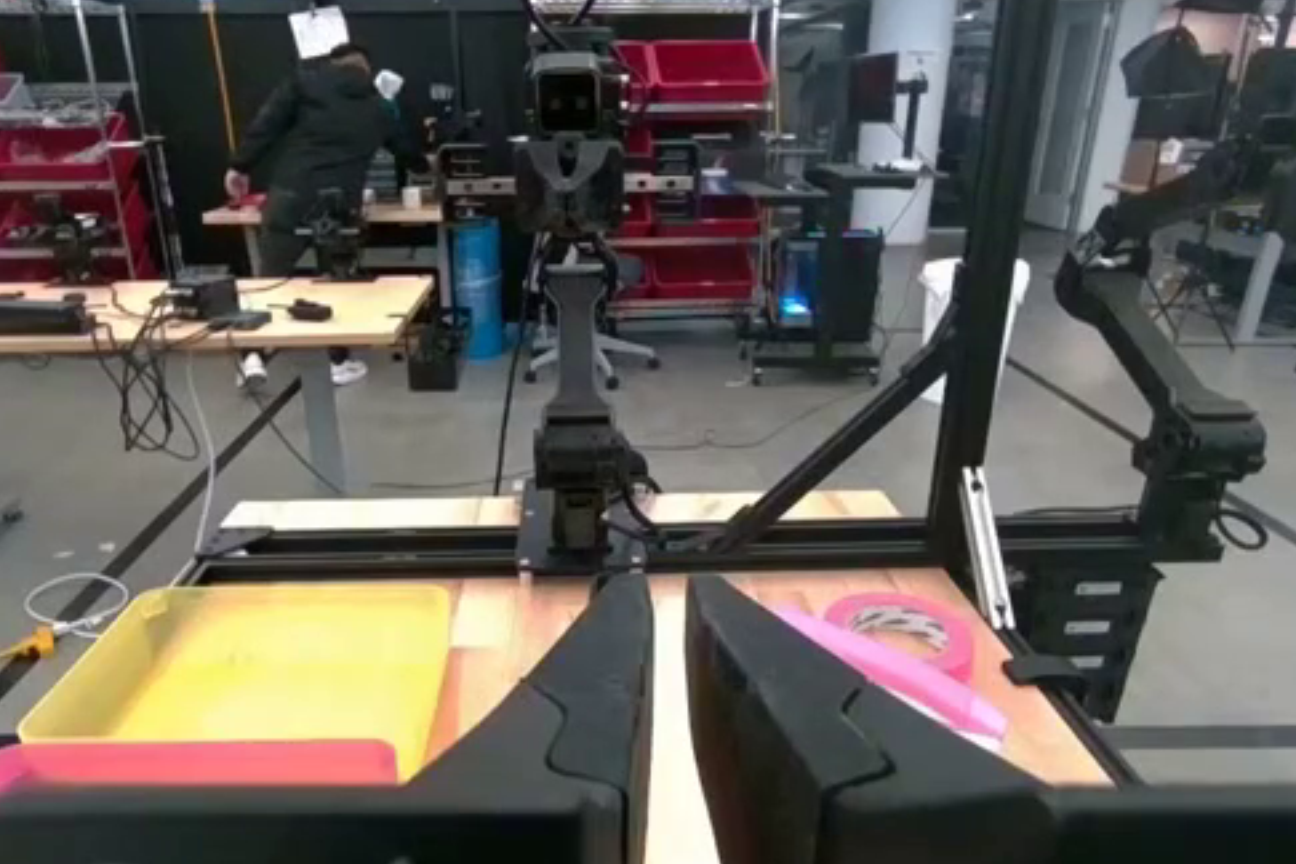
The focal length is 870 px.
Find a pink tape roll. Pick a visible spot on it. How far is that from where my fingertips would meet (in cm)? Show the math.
Where the fingertips would meet: pixel (674, 620), depth ≈ 11.0 cm
Pink tape roll: pixel (868, 612), depth ≈ 76.2 cm
Forward = object depth − fingertip depth = 76.2 − 11.0 = 65.2 cm
Right of the fingertips ≈ 23.2 cm
Down from the fingertips ≈ 10.7 cm
Total distance = √(forward² + right² + down²) = √(65.2² + 23.2² + 10.7²) = 70.0 cm
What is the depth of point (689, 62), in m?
3.666
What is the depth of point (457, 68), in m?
3.898
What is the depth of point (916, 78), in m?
3.434
